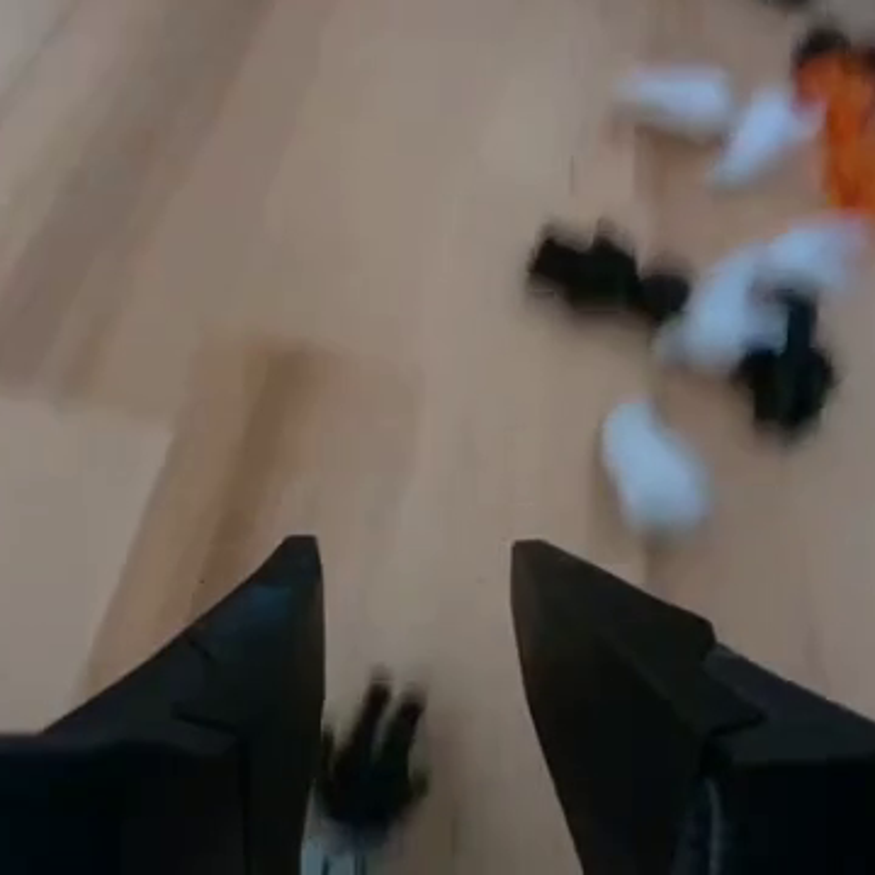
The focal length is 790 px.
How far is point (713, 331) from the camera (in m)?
0.167
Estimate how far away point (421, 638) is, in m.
0.137
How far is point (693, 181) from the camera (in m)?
0.202
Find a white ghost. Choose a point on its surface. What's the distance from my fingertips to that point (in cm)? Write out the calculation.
Where the fingertips would meet: pixel (438, 582), depth: about 11.0 cm
White ghost: pixel (655, 465), depth: about 15.1 cm
Forward = object depth - fingertip depth = 15.1 - 11.0 = 4.1 cm
Right of the fingertips: about 4.6 cm
Down from the fingertips: about -1.5 cm
Distance = sqrt(forward^2 + right^2 + down^2) = sqrt(4.1^2 + 4.6^2 + (-1.5)^2) = 6.3 cm
